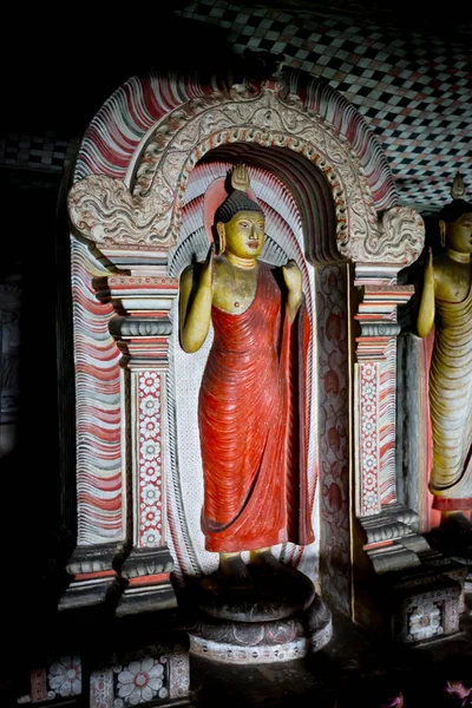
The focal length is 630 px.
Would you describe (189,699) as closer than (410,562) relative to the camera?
Yes

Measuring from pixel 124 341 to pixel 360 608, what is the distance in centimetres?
201

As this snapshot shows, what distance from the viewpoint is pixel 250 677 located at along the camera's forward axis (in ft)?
9.98

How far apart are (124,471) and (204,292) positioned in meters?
1.00

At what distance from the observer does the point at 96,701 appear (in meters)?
2.70

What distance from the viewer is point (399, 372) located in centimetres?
449

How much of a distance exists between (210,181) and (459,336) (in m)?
1.96

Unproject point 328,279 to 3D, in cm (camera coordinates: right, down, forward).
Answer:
(56, -45, 380)

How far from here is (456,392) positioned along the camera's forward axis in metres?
4.30

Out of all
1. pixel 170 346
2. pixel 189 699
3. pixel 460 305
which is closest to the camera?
pixel 189 699

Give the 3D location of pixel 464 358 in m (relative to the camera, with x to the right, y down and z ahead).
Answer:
(1.55, 0.03, 4.26)

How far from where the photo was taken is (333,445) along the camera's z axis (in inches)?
147

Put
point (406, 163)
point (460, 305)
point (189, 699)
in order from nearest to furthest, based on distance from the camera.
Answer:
point (189, 699) < point (460, 305) < point (406, 163)

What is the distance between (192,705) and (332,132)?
2951 millimetres

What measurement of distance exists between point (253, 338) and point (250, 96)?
1.27 m

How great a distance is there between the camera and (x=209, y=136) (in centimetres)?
315

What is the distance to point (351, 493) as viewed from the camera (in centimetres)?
358

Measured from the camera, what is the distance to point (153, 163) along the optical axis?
9.93ft

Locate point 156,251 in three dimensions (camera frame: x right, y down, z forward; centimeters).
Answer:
(-38, -49, 299)

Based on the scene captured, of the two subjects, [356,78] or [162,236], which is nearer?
[162,236]

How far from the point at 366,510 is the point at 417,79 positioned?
286 cm

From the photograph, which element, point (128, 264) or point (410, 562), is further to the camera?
point (410, 562)

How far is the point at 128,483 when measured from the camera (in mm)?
3115
